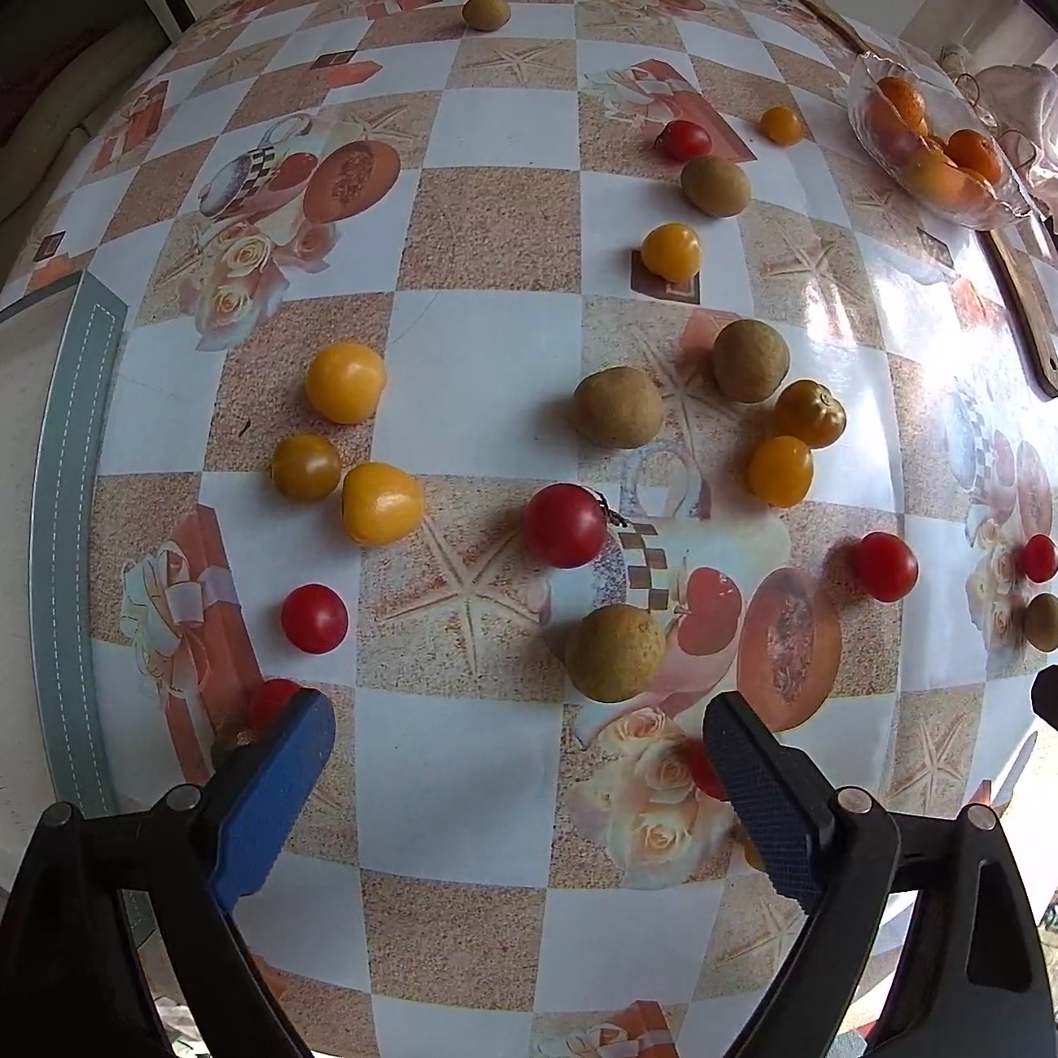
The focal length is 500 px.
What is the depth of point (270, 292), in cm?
15.6
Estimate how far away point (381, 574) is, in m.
0.149
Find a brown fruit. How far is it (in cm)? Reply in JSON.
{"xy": [753, 358], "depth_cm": 13.0}
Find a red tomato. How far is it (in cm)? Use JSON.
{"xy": [562, 516], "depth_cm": 13.0}
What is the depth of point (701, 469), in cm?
14.9
